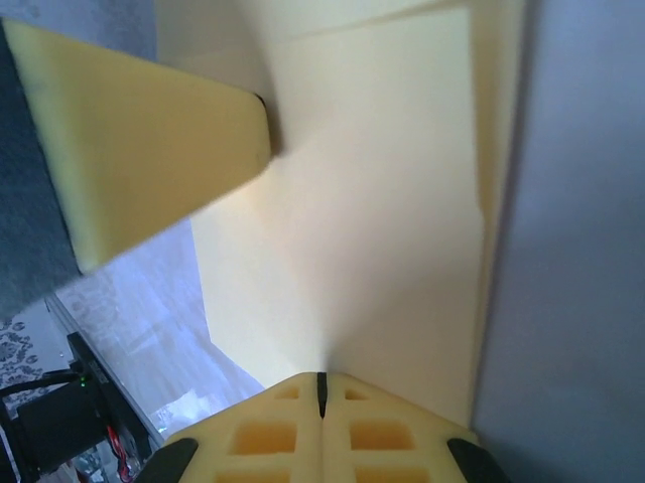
Q1. Which is closer to the camera if you compare the surface at (17, 430) and the surface at (257, 186)?
A1. The surface at (257, 186)

Q2. depth from camera for the surface at (80, 395)
A2. 13.7 inches

Q3. Please compute the straight-line distance between the surface at (428, 357) and the surface at (285, 89).
A3. 2.2 inches

Q4. How much distance separates the camera from the surface at (127, 326)?
A4. 9.4 inches

Q5. How far is the surface at (428, 357) from me, looking through this camera?
A5. 2.7 inches

Q6. Does the surface at (347, 351) sit beyond the 2.1 inches mark from the camera? (Y/N)
A6. Y

Q7. What depth does the camera see the surface at (285, 89) at?
A7. 3.0 inches

Q8. Measure how far the surface at (347, 351) and the surface at (17, 430) are from each other.
A8. 14.3 inches

